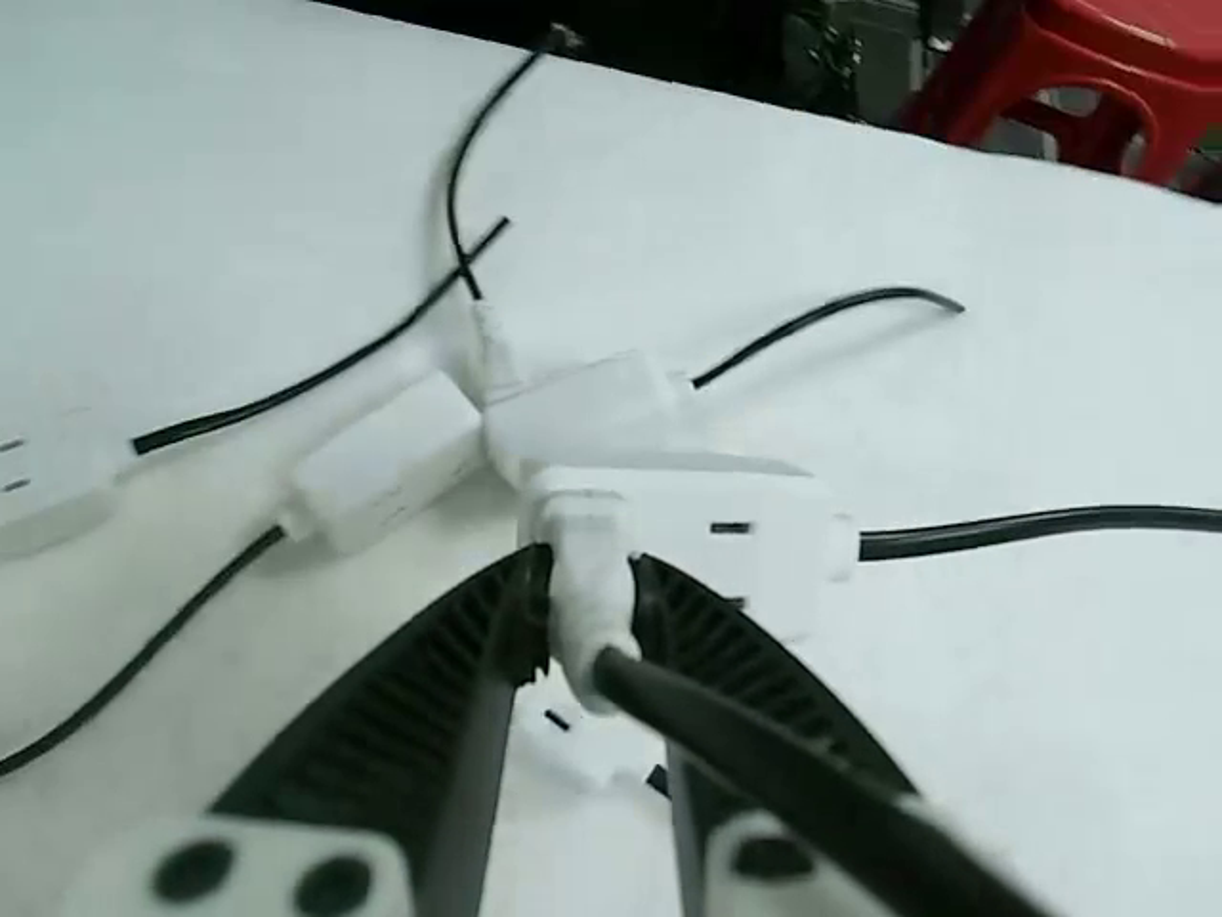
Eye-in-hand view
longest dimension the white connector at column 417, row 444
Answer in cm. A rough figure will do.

~6cm

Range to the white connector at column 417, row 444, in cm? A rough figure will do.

~24cm

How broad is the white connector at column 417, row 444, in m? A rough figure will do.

~0.03m

